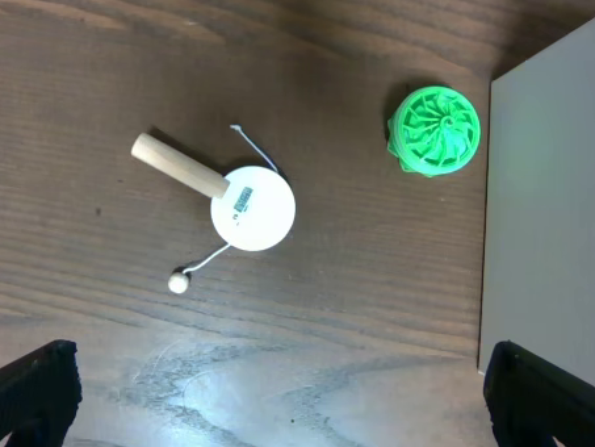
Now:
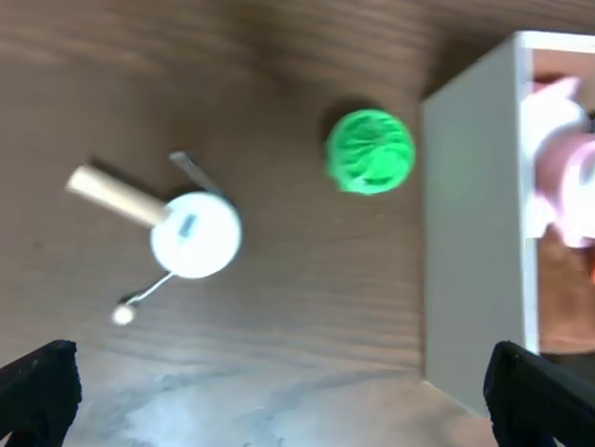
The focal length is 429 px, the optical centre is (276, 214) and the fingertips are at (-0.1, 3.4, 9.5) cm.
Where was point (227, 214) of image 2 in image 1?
[284, 190]
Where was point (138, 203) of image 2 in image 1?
[196, 174]
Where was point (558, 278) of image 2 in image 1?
out of view
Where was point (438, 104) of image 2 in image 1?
[511, 83]
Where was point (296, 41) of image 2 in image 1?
[358, 13]
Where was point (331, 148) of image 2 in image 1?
[396, 126]
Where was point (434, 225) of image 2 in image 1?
[498, 211]
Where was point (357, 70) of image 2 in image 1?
[423, 45]
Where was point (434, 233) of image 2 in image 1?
[498, 219]
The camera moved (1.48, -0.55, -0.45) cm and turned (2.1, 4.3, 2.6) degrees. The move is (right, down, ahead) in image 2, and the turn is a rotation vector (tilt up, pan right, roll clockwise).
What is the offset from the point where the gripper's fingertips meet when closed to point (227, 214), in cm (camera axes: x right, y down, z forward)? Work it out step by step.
In image 1: (284, 190)
Lens distortion: small
Corrected for the turn = (284, 190) rotated by (-2.1, -4.3, -2.6) degrees = (251, 206)
Disparity in x = 251 − 227 = 24 px
Pixels from centre = 251 − 276 = -25 px
Depth = (focal length × move right − pixels from centre × move ahead) / disparity = (429 × 1.48 − (-25) × (-0.45)) / 24 = (634.92 − 11.25) / 24 = 623.67 / 24 = 26.0 cm
Right of the camera = (x − centre x) × depth / focal length = (227 − 276) × 26.0 / 429 = -3.0 cm
Down from the camera = (y − centre y) × depth / focal length = (214 − 214) × 26.0 / 429 = 0.0 cm
From the fingertips = (right, down, depth) − fingertips = (-3.0, 0.0, 26.0) − (-0.1, 3.4, 9.5) = (-2.9, -3.4, 16.5) cm
Between the fingers? no
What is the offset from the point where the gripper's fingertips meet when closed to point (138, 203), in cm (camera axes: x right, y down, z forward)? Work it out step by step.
In image 1: (196, 174)
Lens distortion: small
Corrected for the turn = (196, 174) rotated by (-2.1, -4.3, -2.6) degrees = (161, 194)
Disparity in x = 161 − 138 = 23 px
Pixels from centre = 161 − 276 = -115 px
Depth = (focal length × move right − pixels from centre × move ahead) / disparity = (429 × 1.48 − (-115) × (-0.45)) / 23 = (634.92 − 51.75) / 23 = 583.17 / 23 = 25.4 cm
Right of the camera = (x − centre x) × depth / focal length = (138 − 276) × 25.4 / 429 = -8.2 cm
Down from the camera = (y − centre y) × depth / focal length = (203 − 214) × 25.4 / 429 = -0.7 cm
From the fingertips = (right, down, depth) − fingertips = (-8.2, -0.7, 25.4) − (-0.1, 3.4, 9.5) = (-8.1, -4.1, 15.9) cm
Between the fingers? no
